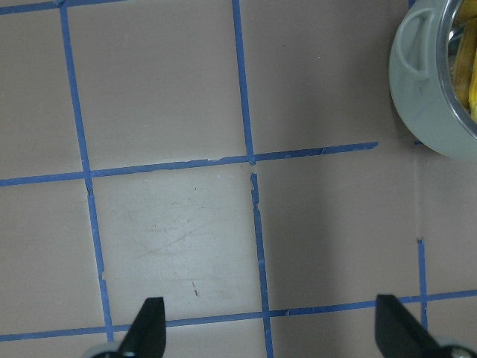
<question>Still short of the corn at pixel 466,52 after the jaws advance 20 inches straight ahead?</question>
<answer>No</answer>
<question>Gripper-to-corn at pixel 466,52 alignment offset, please. I need it in inches. Roughly is fine.</question>
<answer>11 inches to the right / 7 inches up</answer>
